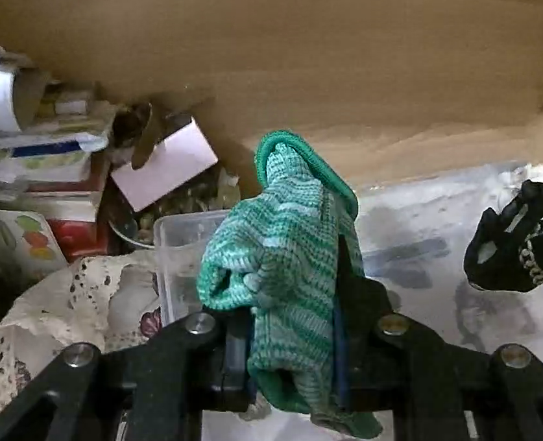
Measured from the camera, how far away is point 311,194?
0.388ft

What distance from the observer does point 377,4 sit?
29.9 centimetres

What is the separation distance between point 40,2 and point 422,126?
38.9cm

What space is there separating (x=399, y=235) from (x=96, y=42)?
29.8 cm

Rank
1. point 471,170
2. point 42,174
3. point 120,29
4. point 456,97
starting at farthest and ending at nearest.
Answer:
point 471,170, point 456,97, point 120,29, point 42,174

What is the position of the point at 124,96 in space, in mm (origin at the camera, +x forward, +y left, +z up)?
(301, 123, 97)

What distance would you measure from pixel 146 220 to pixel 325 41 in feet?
0.68

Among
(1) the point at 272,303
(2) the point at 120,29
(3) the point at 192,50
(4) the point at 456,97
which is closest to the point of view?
(1) the point at 272,303

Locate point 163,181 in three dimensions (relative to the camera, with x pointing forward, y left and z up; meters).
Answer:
(0.274, 0.076, 0.026)

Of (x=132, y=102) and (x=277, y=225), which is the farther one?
(x=132, y=102)

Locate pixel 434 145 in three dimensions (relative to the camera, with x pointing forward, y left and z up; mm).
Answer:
(426, -188, 82)

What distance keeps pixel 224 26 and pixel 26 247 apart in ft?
0.73

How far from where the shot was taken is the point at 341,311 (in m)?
0.10

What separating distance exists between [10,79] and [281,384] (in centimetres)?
18.1

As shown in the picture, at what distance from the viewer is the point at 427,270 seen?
12.21 inches

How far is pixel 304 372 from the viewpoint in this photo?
0.285 ft

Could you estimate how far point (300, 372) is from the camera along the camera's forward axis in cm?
8.7

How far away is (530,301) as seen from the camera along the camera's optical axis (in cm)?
28.1

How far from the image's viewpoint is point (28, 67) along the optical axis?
250 mm

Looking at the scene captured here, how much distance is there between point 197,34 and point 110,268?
186 mm

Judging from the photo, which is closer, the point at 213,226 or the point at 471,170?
the point at 213,226

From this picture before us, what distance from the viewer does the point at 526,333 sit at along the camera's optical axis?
0.26 meters
